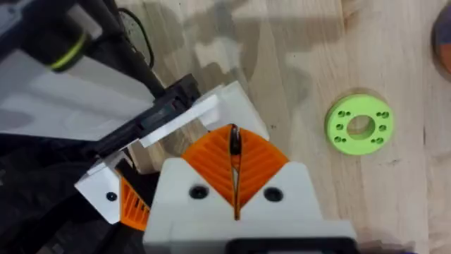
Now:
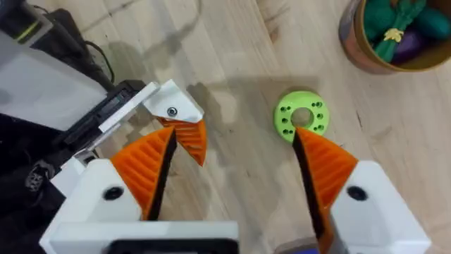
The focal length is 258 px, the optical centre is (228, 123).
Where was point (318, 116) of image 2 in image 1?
[380, 127]
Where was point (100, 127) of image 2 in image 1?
[143, 139]
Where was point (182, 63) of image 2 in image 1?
[229, 40]
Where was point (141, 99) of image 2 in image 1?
[197, 115]
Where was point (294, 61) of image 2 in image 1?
[366, 57]
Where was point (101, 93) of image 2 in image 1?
[147, 101]
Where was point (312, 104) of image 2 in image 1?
[377, 114]
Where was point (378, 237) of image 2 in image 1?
out of view
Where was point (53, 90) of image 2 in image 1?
[89, 104]
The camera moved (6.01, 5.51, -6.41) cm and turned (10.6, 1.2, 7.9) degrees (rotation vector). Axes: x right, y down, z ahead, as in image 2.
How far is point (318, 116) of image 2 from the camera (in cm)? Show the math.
In image 1: (380, 127)
Lens distortion: small
Corrected for the turn = (380, 127) rotated by (-10.6, -1.2, -7.9) degrees = (377, 154)
Parallax in x = 377 - 318 = 59 px
Pixels from centre = 377 - 228 = 149 px
Depth = (focal length × move right - pixels from centre × move ahead) / parallax = (258 × 6.01 - 149 × (-6.41)) / 59 = (1550.58 - (-955.09)) / 59 = 2505.67 / 59 = 42.5 cm
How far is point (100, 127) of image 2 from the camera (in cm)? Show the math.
In image 1: (143, 139)
Lens distortion: small
Corrected for the turn = (143, 139) rotated by (-10.6, -1.2, -7.9) degrees = (140, 201)
Parallax in y = 201 - 127 = 74 px
Pixels from centre = 201 - 123 = 78 px
Depth = (focal length × move down - pixels from centre × move ahead) / parallax = (258 × 5.51 - 78 × (-6.41)) / 74 = (1421.58 - (-499.98)) / 74 = 1921.56 / 74 = 26.0 cm
